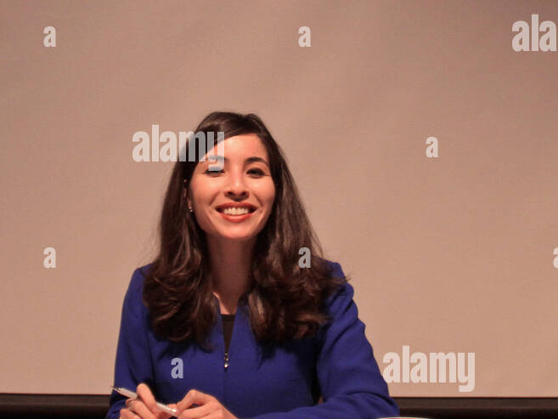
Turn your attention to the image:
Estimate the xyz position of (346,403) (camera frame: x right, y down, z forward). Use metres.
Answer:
(0.11, 0.33, 1.51)

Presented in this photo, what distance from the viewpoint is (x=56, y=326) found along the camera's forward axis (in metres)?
2.96

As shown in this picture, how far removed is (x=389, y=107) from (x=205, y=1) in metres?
0.75

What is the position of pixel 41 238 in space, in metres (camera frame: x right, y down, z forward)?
(-0.83, 0.10, 2.96)

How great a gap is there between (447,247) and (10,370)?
1.58m

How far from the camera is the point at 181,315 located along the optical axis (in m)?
1.67

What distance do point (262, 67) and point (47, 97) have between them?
77 centimetres

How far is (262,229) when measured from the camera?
5.81 ft

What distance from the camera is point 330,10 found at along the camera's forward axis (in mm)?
3112

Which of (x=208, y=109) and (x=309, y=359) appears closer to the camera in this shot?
(x=309, y=359)

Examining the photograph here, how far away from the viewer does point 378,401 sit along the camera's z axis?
156 centimetres

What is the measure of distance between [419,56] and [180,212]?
1.60m

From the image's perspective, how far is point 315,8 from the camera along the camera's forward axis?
10.2 feet

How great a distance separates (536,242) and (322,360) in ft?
5.55

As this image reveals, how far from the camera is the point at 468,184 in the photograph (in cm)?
314

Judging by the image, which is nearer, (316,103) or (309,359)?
(309,359)

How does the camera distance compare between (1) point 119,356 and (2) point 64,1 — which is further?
(2) point 64,1

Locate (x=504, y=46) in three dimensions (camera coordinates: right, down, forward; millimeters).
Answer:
(791, -580, 3163)

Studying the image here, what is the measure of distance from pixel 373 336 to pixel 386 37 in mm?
1054

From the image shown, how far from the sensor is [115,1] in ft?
9.87

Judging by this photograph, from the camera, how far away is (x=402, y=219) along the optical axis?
3.11 meters
